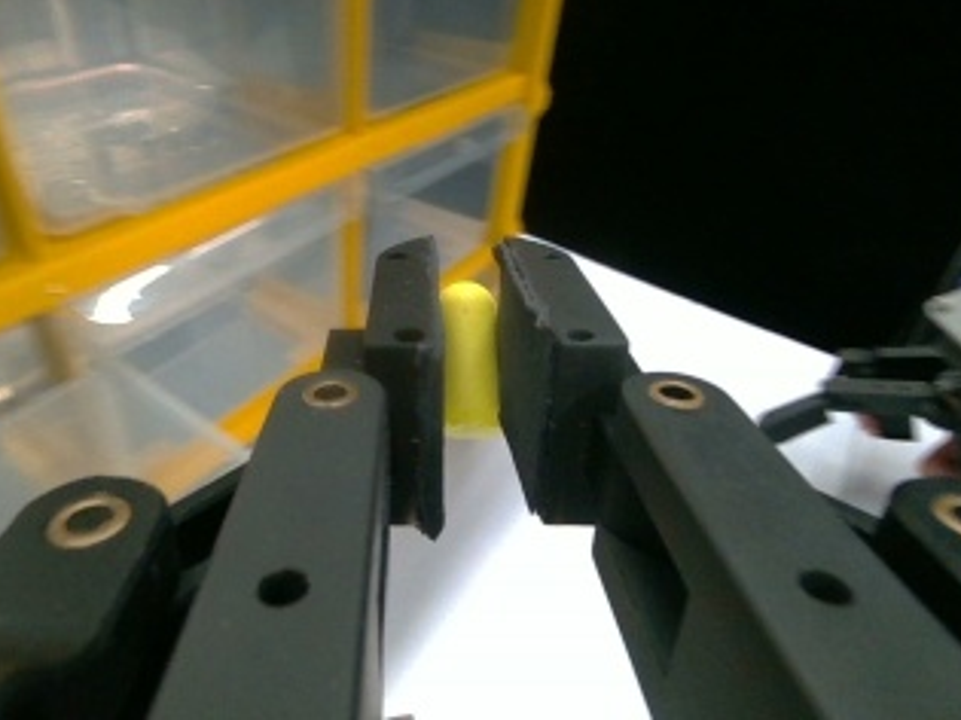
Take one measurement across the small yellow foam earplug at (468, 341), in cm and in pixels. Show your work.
Real size ≈ 2.5 cm
Edge pixels: (467, 282), (471, 434)
Size in pixels = √((471 - 467)² + (434 - 282)²) = 152 px
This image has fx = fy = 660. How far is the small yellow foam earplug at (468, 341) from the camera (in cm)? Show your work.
Distance = focal length × real size / size in pixels = 660 × 2.5 / 152 = 10.9 cm
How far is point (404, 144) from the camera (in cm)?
26.4
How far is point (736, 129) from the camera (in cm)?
96.8
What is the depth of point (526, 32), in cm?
31.3
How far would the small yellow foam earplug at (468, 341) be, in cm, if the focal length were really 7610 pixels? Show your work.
Distance = focal length × real size / size in pixels = 7610 × 2.5 / 152 = 125.2 cm
